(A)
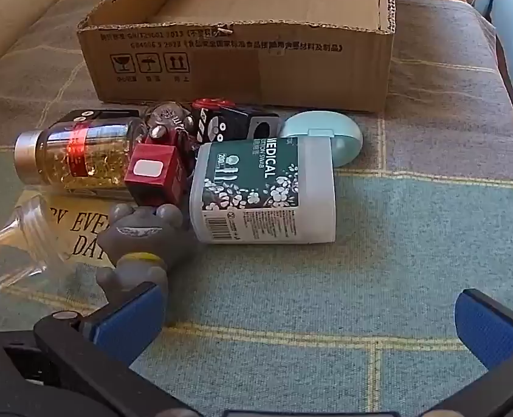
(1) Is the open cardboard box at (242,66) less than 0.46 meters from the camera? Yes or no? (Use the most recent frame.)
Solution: yes
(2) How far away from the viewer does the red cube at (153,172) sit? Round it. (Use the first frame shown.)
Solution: 0.26 meters
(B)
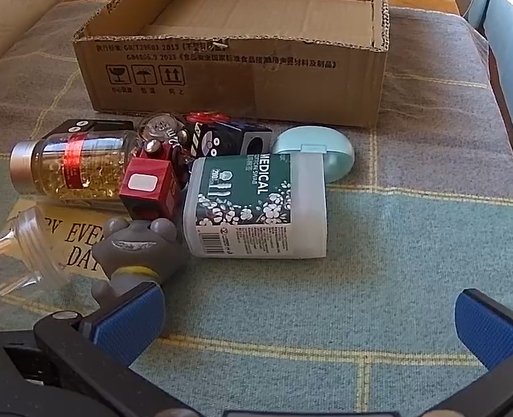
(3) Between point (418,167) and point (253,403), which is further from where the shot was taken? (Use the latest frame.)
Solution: point (418,167)
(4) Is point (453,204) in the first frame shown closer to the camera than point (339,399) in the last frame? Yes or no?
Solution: no
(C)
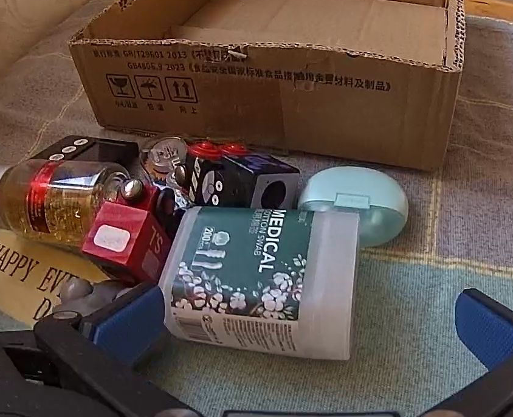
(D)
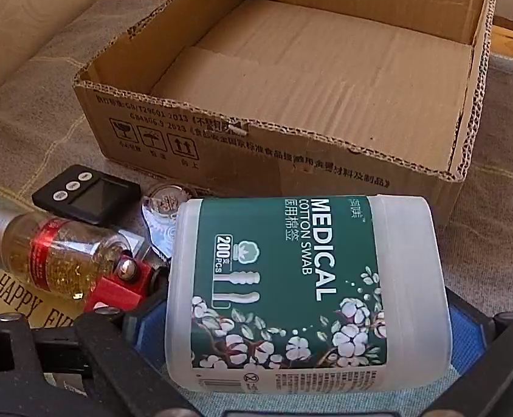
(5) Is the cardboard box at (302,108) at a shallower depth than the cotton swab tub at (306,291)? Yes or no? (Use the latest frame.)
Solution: no
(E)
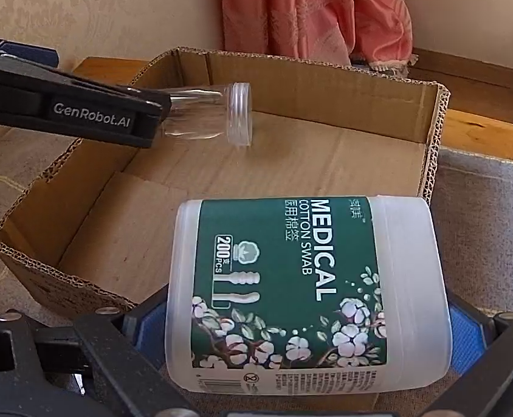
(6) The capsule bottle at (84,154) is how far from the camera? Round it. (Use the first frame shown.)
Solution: 0.27 meters
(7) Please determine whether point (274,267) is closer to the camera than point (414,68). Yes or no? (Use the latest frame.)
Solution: yes
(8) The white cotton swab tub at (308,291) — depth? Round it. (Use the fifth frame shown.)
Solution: 0.11 meters
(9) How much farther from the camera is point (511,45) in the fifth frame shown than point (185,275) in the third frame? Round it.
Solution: 1.03 meters
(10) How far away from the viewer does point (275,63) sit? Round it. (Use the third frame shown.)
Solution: 0.24 meters
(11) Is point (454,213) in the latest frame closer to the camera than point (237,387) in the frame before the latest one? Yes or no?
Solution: no
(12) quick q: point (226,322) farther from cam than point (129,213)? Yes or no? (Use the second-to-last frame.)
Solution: no
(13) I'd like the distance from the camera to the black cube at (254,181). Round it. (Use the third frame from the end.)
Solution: 0.23 meters
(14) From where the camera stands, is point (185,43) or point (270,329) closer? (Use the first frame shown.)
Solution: point (270,329)
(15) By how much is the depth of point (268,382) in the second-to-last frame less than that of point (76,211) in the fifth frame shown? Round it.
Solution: 0.23 meters
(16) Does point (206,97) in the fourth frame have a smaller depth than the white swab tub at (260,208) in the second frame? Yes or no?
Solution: no
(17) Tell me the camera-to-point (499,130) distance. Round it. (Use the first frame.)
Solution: 0.33 meters
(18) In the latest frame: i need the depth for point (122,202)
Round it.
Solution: 0.35 meters
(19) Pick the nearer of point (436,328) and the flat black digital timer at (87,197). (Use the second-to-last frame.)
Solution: point (436,328)
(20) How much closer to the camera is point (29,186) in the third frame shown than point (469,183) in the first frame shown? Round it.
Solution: 0.08 meters
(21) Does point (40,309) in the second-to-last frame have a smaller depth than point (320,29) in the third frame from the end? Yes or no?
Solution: yes
